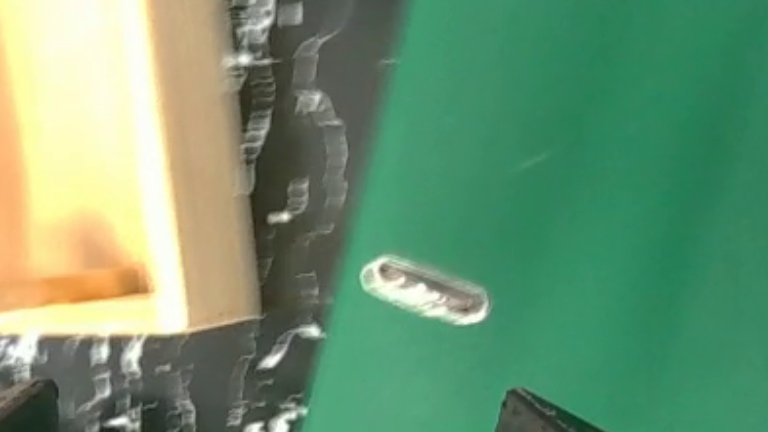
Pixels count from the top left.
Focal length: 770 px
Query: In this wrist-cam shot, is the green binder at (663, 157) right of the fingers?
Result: Yes
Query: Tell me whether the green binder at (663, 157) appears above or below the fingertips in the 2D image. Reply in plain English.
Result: In the 2D image, the green binder at (663, 157) is above the fingertips.
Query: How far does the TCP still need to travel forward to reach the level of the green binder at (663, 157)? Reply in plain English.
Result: About 8.1 cm.
